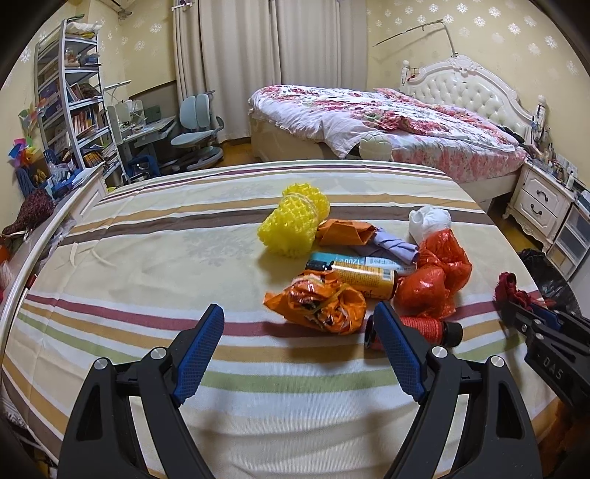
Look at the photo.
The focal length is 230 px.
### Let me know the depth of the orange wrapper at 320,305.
~130 millimetres

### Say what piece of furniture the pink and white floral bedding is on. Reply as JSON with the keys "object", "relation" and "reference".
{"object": "floral bedding", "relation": "on", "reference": "bed"}

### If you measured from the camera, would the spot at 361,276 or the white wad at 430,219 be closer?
the spot at 361,276

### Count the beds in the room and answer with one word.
One

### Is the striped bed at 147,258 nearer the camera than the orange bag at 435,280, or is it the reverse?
the orange bag

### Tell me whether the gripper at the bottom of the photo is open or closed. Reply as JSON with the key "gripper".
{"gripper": "open"}

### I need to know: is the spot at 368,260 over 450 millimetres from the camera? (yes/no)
no

